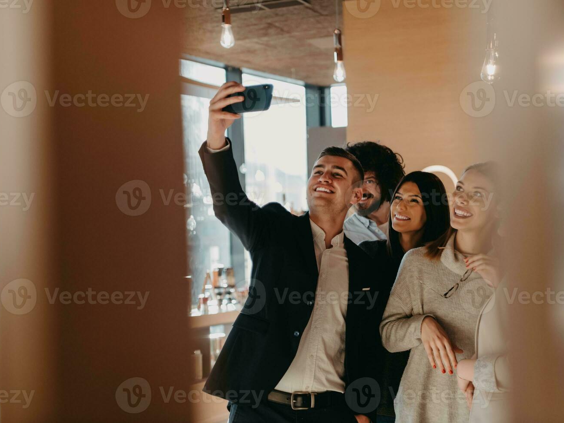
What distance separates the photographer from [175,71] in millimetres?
2301

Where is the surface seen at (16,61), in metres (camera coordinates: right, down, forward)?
(-1.05, -0.59, 2.07)

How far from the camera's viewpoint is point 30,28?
2012 millimetres

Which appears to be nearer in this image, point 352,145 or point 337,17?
point 352,145

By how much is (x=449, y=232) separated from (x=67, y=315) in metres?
1.48

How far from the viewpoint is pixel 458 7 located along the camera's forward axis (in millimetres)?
2657

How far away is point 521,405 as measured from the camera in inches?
18.1

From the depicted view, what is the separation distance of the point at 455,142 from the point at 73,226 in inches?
89.8

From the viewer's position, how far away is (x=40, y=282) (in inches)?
81.8

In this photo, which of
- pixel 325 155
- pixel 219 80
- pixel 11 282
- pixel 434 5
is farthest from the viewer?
pixel 219 80

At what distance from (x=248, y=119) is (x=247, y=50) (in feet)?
3.84

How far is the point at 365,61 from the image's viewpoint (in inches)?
134

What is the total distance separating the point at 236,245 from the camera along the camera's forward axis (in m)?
6.30

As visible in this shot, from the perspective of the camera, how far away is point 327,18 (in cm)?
437

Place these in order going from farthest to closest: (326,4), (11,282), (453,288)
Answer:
1. (326,4)
2. (11,282)
3. (453,288)

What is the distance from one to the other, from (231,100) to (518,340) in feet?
3.86

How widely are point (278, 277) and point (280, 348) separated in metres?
0.22

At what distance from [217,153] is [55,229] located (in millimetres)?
912

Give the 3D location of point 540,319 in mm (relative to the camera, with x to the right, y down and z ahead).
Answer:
(218, 91, 447)

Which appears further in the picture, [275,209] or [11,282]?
[11,282]

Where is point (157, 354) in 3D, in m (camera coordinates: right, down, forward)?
(-0.54, 0.62, 2.28)

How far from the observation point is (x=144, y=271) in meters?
2.20

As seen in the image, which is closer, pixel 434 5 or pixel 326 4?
pixel 434 5
